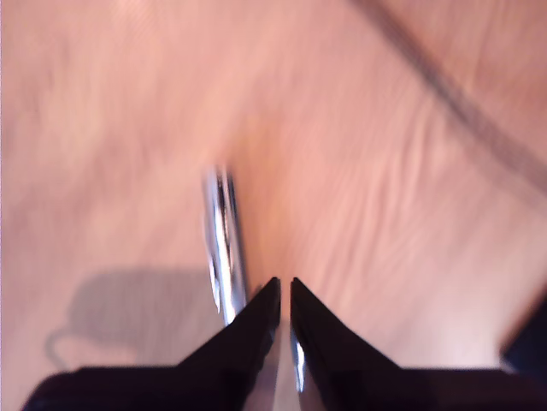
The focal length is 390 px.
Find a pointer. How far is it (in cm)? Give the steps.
Location: (224, 248)
Edges: (207, 247), (242, 243)
Apparent size = √((242 - 207)² + (247 - 243)²) = 35 px
True size ≈ 1.9 cm
Distance = focal length × true size / apparent size = 390 × 1.9 / 35 = 21.2 cm
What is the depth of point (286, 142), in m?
0.207
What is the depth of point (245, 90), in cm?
19.6
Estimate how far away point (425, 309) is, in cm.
25.5
